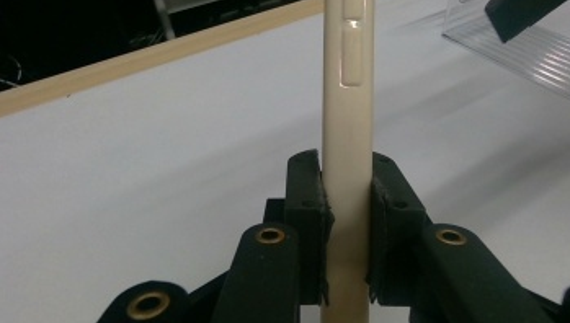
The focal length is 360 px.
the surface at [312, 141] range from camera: 26.9cm.
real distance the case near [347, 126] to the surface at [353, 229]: 2.6cm.
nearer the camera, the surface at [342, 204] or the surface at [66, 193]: The surface at [342, 204].
